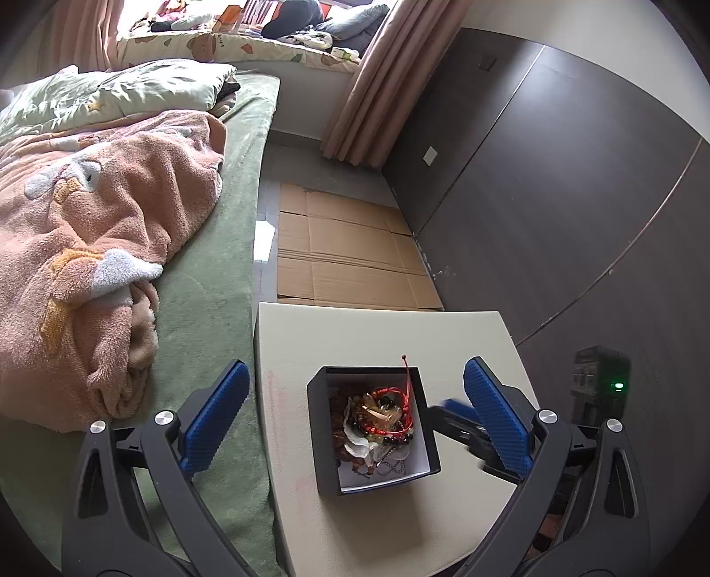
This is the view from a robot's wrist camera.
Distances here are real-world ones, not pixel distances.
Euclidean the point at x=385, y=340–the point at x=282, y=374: 5.7 inches
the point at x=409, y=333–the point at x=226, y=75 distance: 33.6 inches
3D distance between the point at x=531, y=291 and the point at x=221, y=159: 36.3 inches
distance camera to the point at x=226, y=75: 22.2 inches
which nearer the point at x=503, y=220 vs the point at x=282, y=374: the point at x=282, y=374
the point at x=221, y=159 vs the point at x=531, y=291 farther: the point at x=531, y=291
